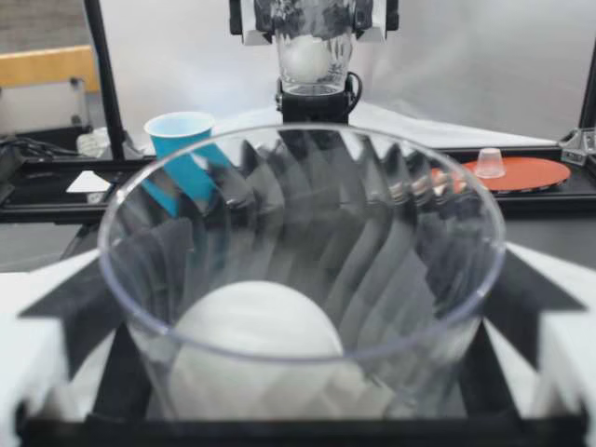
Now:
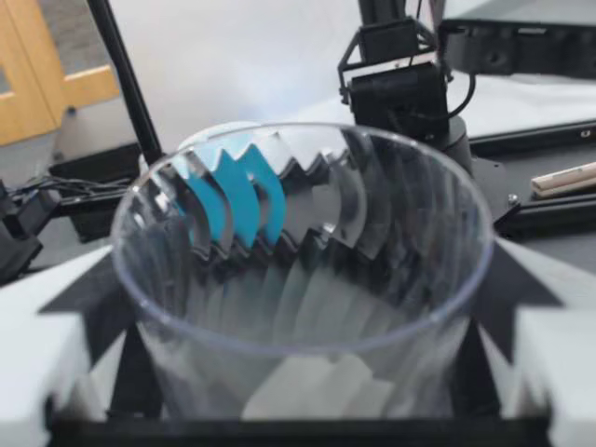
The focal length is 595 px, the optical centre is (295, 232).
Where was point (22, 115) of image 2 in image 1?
out of view
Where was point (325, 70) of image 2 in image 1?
[258, 81]
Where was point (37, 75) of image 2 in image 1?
out of view
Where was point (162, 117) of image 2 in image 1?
[124, 100]
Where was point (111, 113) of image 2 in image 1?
[35, 97]
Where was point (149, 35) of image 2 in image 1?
[123, 33]
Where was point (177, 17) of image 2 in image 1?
[147, 22]
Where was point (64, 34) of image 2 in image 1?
out of view
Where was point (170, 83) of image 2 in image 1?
[134, 73]
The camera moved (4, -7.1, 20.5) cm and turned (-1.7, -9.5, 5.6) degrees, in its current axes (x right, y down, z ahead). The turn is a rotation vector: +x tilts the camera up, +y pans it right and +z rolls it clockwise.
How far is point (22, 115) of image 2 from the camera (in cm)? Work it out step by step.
In image 1: out of view, so can't triangulate
Depth by eye ≈ 343.9 cm
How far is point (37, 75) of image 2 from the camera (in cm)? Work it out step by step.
In image 1: out of view, so can't triangulate
Depth by eye ≈ 339.9 cm
